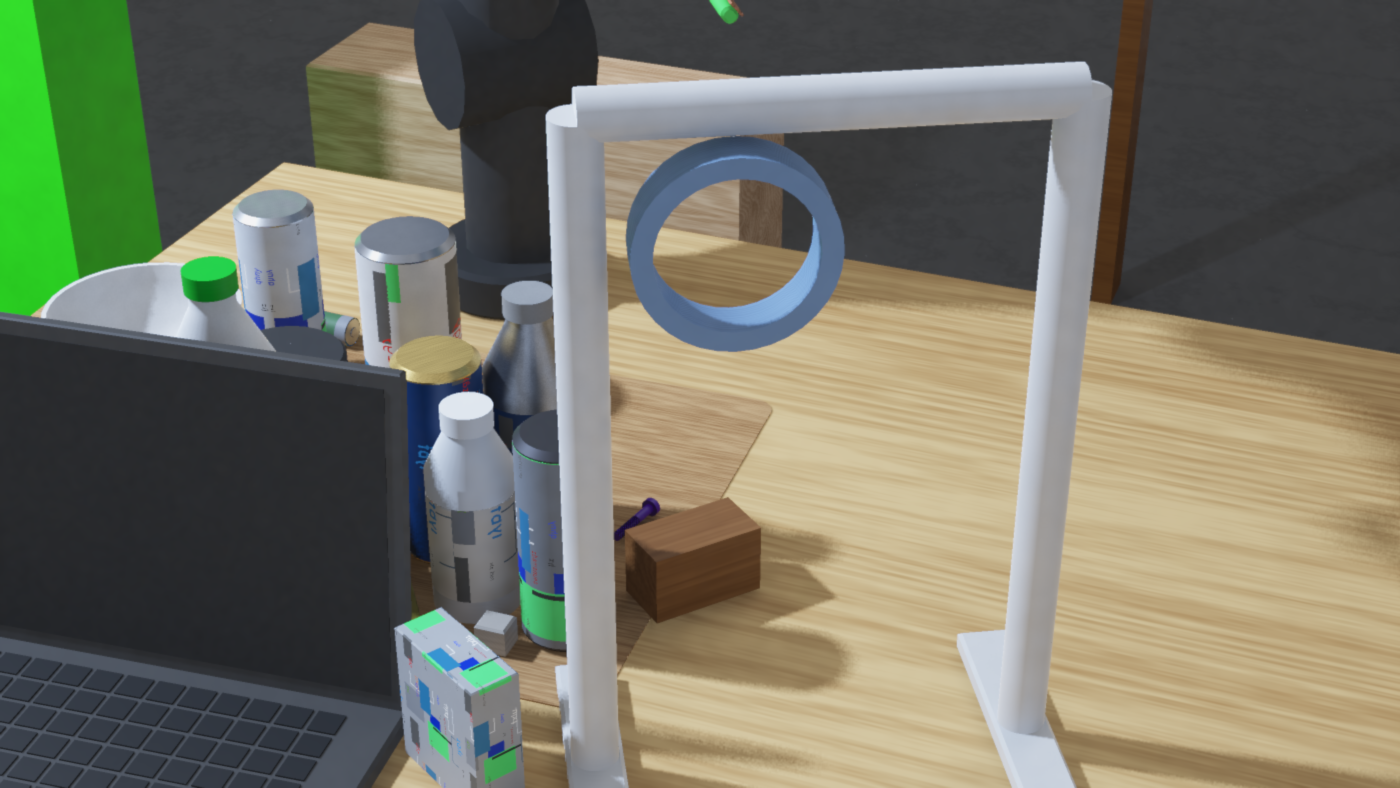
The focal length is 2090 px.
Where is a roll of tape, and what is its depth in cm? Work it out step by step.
Location: (754, 317)
Opposite edges: (631, 273), (837, 214)
Size in pixels = √((837 − 631)² + (273 − 214)²) = 214 px
True size ≈ 9.5 cm
Distance = focal length × true size ÷ size in pixels = 2090 × 9.5 ÷ 214 = 92.8 cm
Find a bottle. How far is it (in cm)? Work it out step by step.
Location: (471, 513)
Opposite edges: (464, 392), (476, 623)
Size in pixels = √((476 − 464)² + (623 − 392)²) = 231 px
True size ≈ 13.8 cm
Distance = focal length × true size ÷ size in pixels = 2090 × 13.8 ÷ 231 = 124.9 cm
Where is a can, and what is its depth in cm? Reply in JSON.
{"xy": [279, 260], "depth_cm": 138.1}
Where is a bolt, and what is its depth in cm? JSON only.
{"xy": [646, 510], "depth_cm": 130.0}
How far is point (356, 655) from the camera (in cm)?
112.0
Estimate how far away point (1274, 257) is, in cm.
369.8
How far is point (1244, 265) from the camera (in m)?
3.67
